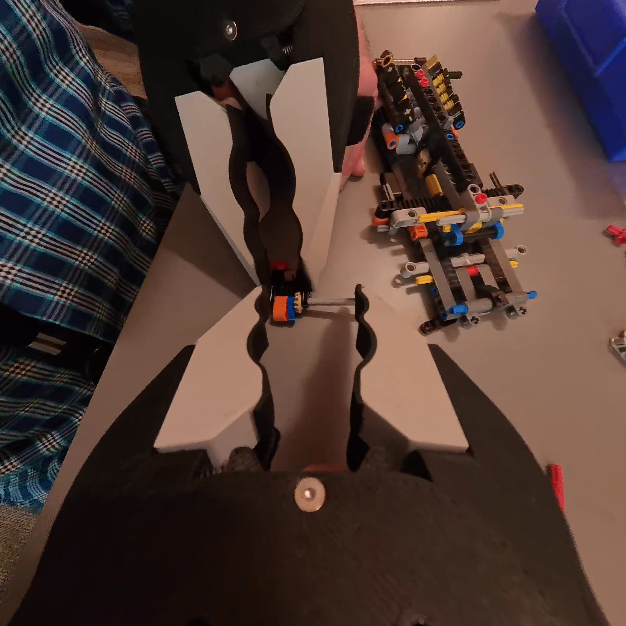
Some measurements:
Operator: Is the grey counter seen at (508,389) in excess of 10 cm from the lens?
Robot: Yes.
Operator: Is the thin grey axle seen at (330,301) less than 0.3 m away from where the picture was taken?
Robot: Yes.
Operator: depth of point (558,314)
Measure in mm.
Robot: Approximately 170 mm.
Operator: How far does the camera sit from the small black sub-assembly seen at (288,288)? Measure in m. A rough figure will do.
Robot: 0.16 m or so.
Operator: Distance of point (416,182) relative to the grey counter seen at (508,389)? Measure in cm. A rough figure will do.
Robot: The distance is about 15 cm.
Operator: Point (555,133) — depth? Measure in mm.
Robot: About 214 mm from the camera.
